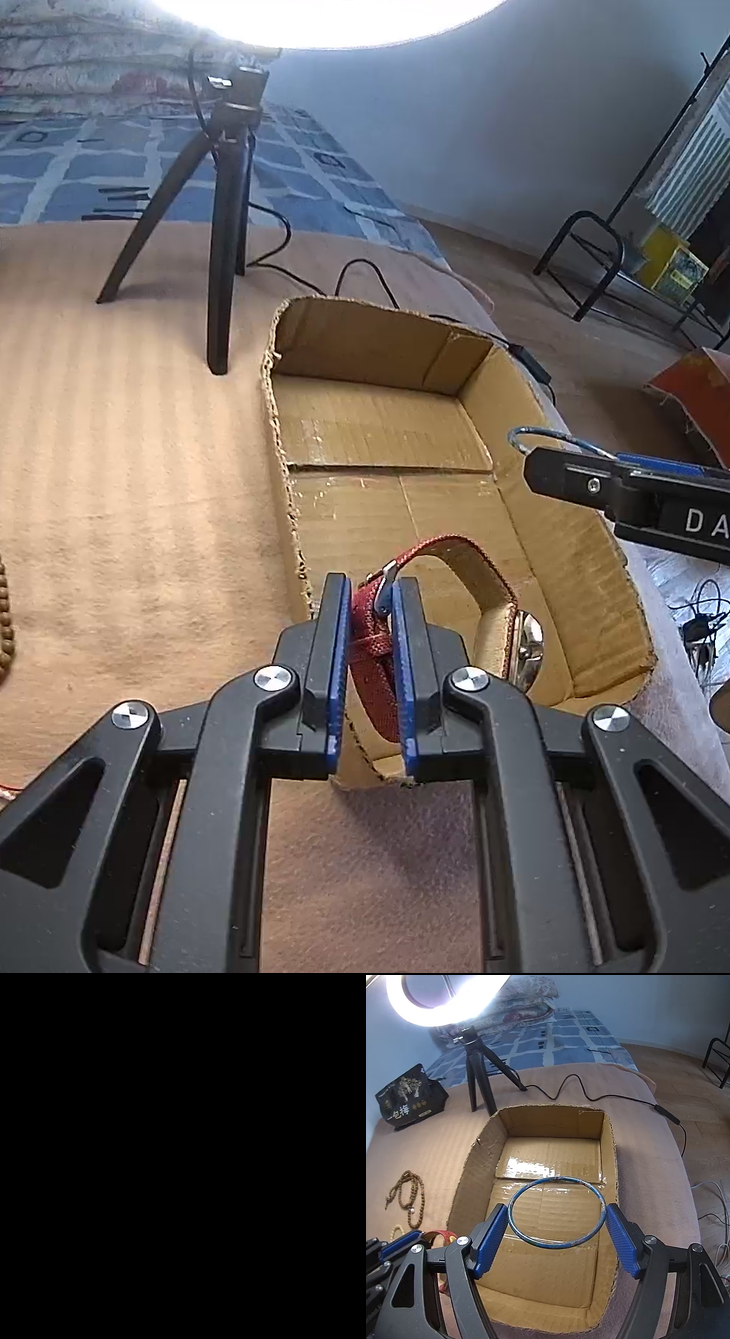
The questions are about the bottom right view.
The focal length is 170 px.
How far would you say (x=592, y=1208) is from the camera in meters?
0.208

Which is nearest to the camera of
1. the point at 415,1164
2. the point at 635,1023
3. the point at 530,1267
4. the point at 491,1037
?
the point at 530,1267

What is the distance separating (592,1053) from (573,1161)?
1.374 ft

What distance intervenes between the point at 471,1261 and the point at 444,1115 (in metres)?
0.428

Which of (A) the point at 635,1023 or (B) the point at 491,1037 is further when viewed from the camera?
(A) the point at 635,1023

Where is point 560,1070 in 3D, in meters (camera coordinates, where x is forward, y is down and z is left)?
(0.394, -0.217, -0.028)

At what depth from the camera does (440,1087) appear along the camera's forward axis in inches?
14.97

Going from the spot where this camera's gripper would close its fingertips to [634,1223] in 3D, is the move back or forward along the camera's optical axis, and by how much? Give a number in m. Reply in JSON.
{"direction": "back", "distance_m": 0.043}

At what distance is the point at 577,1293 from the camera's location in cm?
15.2

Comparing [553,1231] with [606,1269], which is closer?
[606,1269]

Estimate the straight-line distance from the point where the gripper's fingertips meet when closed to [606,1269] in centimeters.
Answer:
8.7

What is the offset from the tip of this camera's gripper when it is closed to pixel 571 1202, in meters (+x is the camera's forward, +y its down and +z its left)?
(0.088, 0.019, -0.022)

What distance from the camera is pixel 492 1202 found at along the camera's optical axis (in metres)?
0.233

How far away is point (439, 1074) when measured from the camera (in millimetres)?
597

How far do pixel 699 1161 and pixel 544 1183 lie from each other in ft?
2.381

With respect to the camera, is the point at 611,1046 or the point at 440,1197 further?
the point at 611,1046

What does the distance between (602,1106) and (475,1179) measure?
0.256 meters

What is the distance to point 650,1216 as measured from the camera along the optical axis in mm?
194

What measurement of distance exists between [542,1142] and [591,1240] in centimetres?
16.3

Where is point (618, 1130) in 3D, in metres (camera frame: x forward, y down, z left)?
(0.278, -0.046, -0.122)

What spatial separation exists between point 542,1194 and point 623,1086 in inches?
11.79

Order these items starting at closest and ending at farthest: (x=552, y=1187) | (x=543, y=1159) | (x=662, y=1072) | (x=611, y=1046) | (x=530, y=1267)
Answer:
(x=530, y=1267) → (x=552, y=1187) → (x=543, y=1159) → (x=611, y=1046) → (x=662, y=1072)

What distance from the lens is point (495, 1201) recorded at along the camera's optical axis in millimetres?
234

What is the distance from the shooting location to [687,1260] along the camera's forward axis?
0.174 ft

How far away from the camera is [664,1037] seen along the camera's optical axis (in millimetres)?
1017

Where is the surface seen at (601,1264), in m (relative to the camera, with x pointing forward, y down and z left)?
(0.154, 0.116, -0.057)

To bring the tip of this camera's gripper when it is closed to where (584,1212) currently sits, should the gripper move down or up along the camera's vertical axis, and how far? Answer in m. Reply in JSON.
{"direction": "down", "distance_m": 0.031}
